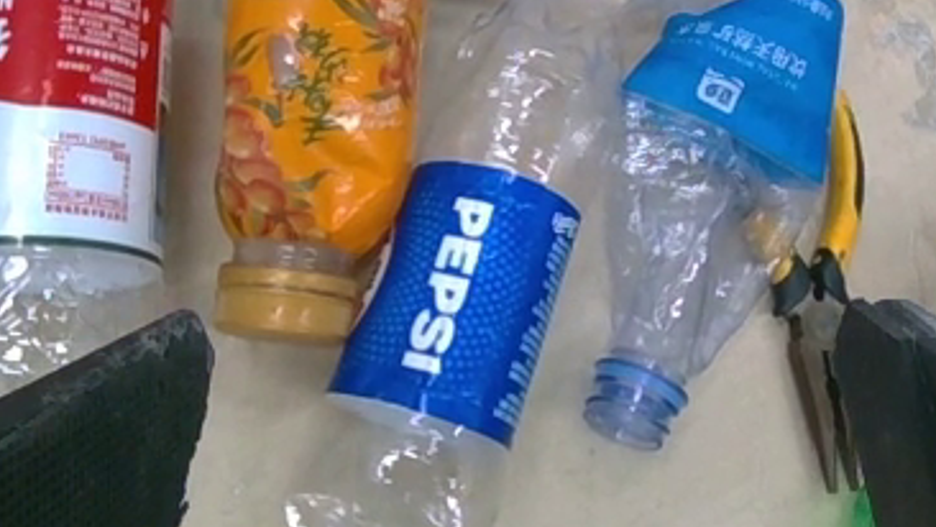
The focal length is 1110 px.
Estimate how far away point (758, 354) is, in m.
0.415
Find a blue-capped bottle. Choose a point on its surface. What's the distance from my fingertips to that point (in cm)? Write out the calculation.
Where the fingertips would meet: at (545, 318), depth ≈ 14.8 cm
Blue-capped bottle: at (392, 502), depth ≈ 31.5 cm
Forward = object depth - fingertip depth = 31.5 - 14.8 = 16.7 cm
Right of the fingertips ≈ -5.2 cm
Down from the fingertips ≈ 8.1 cm
Total distance = sqrt(forward^2 + right^2 + down^2) = sqrt(16.7^2 + (-5.2)^2 + 8.1^2) = 19.3 cm
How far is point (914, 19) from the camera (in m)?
0.502
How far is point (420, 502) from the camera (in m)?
0.316
